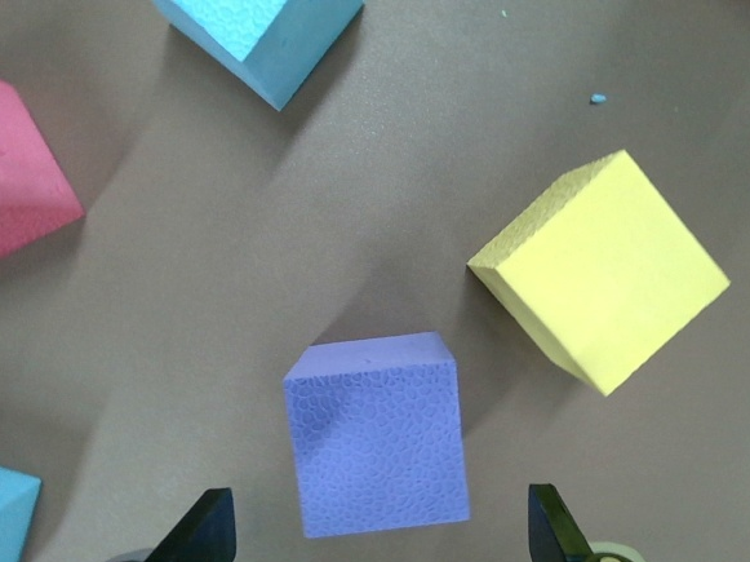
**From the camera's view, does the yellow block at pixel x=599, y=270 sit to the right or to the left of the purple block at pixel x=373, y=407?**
Right.

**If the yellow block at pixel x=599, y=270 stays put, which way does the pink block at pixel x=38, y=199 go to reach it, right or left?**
Right.

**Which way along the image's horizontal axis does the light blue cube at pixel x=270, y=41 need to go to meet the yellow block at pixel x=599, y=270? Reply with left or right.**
Right.

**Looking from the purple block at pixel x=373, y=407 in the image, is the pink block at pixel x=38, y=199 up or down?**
Up.

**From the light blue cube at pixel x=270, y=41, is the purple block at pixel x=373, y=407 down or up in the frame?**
Down.

